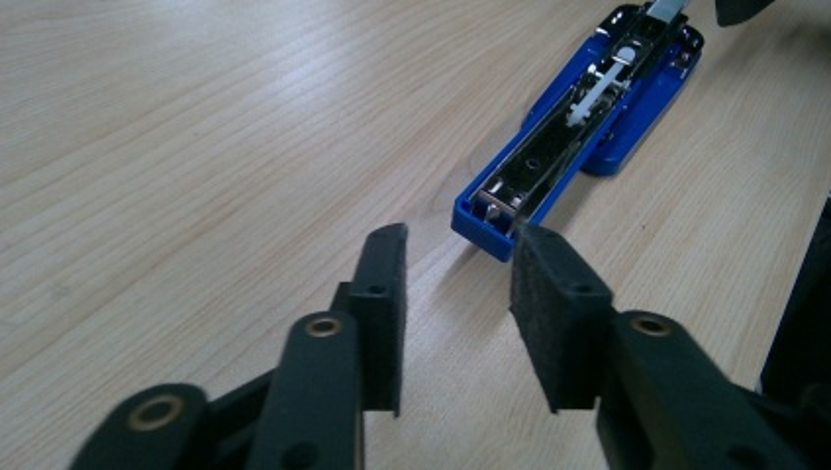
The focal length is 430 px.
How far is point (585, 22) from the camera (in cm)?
26.5
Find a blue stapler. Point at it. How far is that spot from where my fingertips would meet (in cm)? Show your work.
Where the fingertips would meet: pixel (454, 259), depth ≈ 11.2 cm
Blue stapler: pixel (600, 104), depth ≈ 17.0 cm
Forward = object depth - fingertip depth = 17.0 - 11.2 = 5.8 cm
Right of the fingertips ≈ 6.4 cm
Down from the fingertips ≈ -5.9 cm
Total distance = √(forward² + right² + down²) = √(5.8² + 6.4² + (-5.9)²) = 10.5 cm
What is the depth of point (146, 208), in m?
0.16
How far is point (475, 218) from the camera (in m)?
0.14
